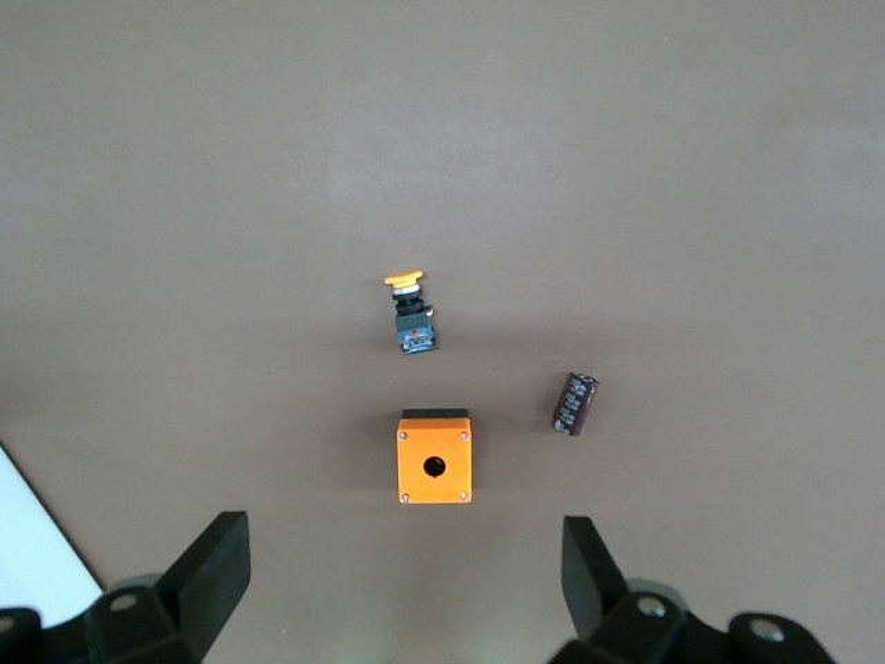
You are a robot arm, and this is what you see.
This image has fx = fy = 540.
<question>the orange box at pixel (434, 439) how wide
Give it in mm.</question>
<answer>Roughly 71 mm.</answer>
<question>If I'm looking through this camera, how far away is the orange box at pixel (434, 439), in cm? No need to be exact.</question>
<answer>Roughly 52 cm.</answer>
